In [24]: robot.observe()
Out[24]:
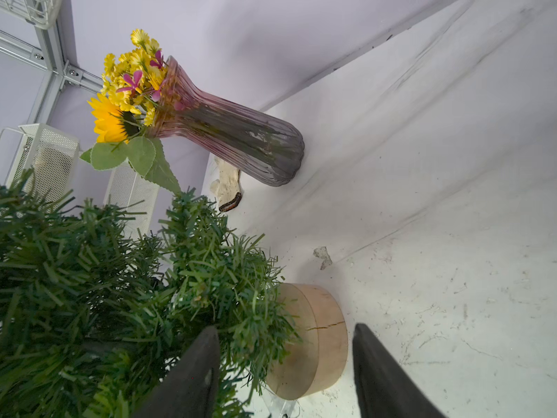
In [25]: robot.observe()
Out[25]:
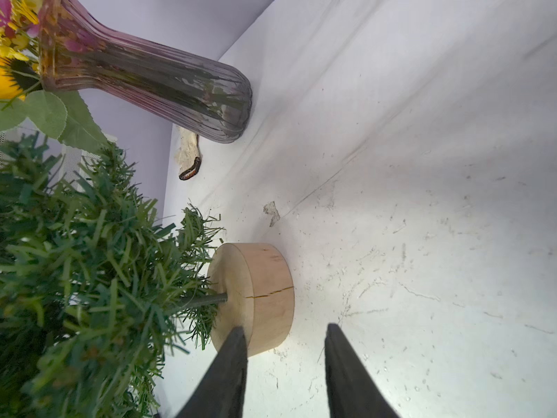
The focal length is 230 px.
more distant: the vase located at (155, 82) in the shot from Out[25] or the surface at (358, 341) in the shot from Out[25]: the vase located at (155, 82) in the shot from Out[25]
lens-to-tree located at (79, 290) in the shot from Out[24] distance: 14.6 cm
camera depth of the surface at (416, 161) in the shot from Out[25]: 15.8 cm
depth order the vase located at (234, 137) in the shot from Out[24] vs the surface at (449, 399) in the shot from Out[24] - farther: the vase located at (234, 137) in the shot from Out[24]
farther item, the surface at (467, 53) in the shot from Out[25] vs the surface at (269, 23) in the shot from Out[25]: the surface at (269, 23) in the shot from Out[25]
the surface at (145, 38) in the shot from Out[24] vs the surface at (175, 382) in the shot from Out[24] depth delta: 21.0 cm
